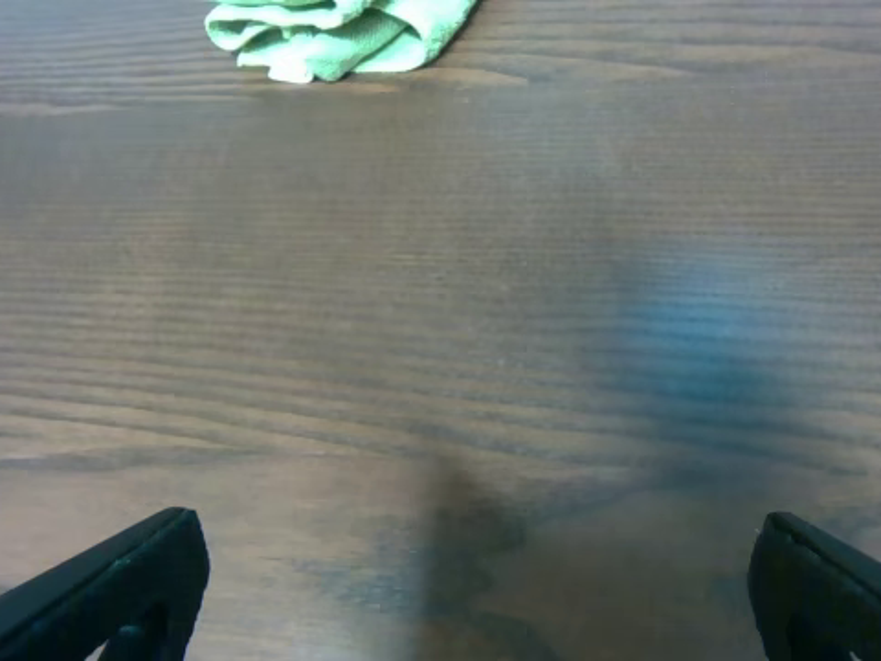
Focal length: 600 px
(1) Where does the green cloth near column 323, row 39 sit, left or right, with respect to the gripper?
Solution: The answer is left.
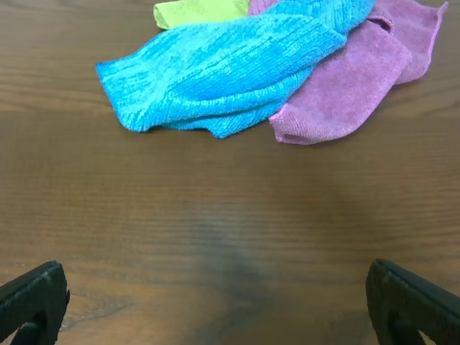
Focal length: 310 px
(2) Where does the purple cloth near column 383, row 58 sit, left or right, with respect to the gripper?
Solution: The answer is right.
